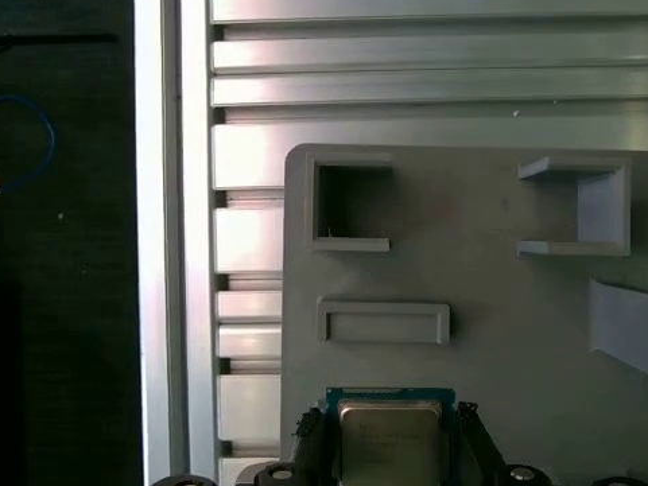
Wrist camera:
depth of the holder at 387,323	23.7 cm.
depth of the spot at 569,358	24.0 cm.
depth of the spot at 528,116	24.5 cm.
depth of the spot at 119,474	116.2 cm.
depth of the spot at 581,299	23.8 cm.
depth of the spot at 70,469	117.3 cm.
